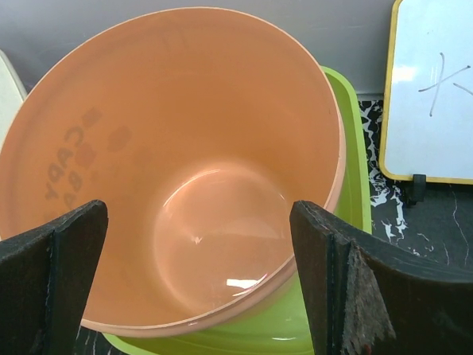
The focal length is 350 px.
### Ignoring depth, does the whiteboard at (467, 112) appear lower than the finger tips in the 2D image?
No.

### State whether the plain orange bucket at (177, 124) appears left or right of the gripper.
Left.

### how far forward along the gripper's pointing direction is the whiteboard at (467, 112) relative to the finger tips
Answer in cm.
Around 20.0 centimeters.

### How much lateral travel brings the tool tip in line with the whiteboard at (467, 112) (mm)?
Right: 290 millimeters.

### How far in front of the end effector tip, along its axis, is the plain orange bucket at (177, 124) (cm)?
Around 20.4 centimeters.

